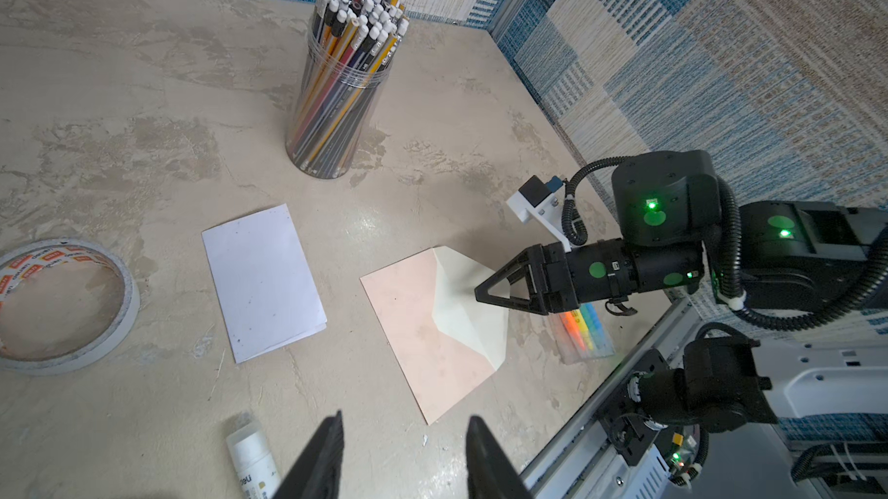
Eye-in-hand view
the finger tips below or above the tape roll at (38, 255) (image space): Below.
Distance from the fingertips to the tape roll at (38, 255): 12.5 in.
